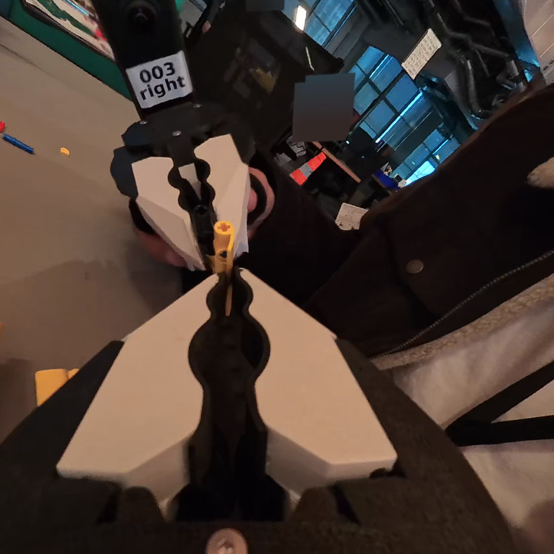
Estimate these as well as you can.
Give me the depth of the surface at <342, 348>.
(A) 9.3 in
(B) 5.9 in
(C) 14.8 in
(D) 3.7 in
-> (D) 3.7 in
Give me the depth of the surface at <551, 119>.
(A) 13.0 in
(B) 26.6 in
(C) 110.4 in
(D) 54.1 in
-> (A) 13.0 in
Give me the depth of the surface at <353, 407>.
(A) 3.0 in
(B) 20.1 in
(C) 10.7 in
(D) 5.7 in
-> (A) 3.0 in
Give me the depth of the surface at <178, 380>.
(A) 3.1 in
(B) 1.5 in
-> (A) 3.1 in
